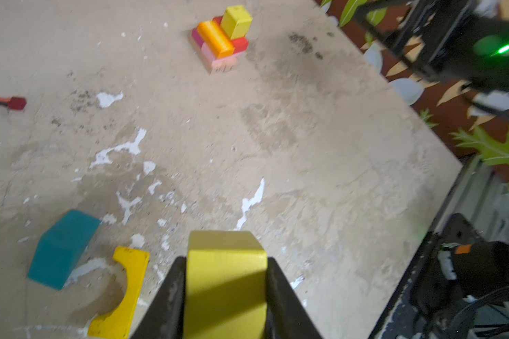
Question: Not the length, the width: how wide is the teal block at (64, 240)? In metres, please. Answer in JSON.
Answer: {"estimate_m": 0.033}

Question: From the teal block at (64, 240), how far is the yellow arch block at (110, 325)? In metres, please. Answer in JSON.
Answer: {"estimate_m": 0.072}

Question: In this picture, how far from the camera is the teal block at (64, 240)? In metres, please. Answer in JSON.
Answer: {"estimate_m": 0.189}

